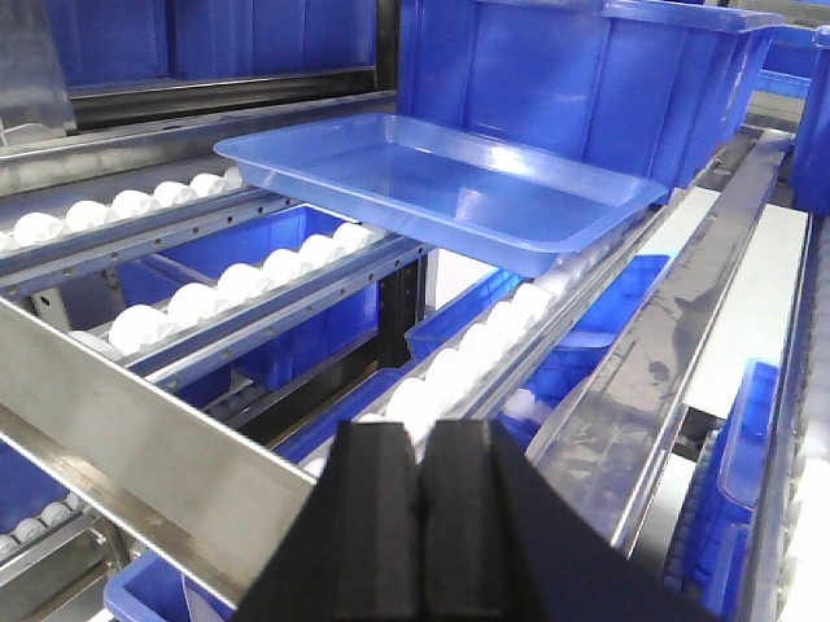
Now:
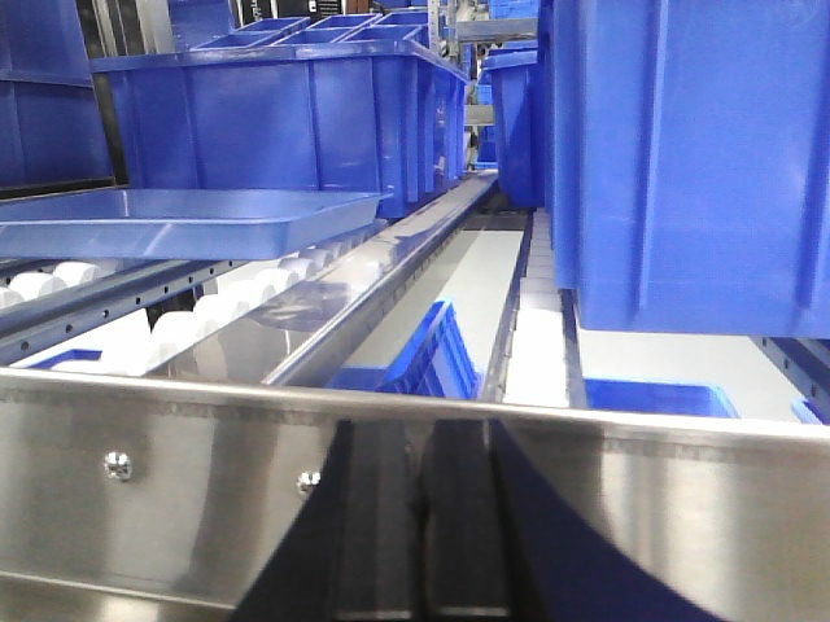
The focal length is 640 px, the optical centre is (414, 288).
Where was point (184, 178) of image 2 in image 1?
[450, 110]
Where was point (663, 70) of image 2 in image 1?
out of view
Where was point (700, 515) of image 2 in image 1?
out of view
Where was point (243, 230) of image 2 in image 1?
[519, 245]
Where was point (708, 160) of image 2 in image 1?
out of view
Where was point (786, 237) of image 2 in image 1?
out of view
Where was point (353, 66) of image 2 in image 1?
[663, 32]
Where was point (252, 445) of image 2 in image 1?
out of view
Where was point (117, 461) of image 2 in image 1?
hidden
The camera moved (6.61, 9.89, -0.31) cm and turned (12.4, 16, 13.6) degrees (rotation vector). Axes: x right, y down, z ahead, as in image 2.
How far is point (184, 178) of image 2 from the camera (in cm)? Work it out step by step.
In image 1: (450, 110)
Lens distortion: small
With the camera's turn undone = (450, 110) rotated by (-12.4, -16, -13.6) degrees = (245, 267)
Disparity in y = 267 - 178 = 89 px
Pixels from centre = 267 - 288 = -21 px
Depth = (focal length · move down - pixels from centre · move ahead) / disparity = (640 · 9.89 - (-21) · (-0.31)) / 89 = (6329.6 - 6.51) / 89 = 6323.09 / 89 = 71.0 cm
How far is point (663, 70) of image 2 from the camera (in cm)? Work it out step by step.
In image 1: out of view, so can't triangulate
Depth by eye ≈ 25.4 cm
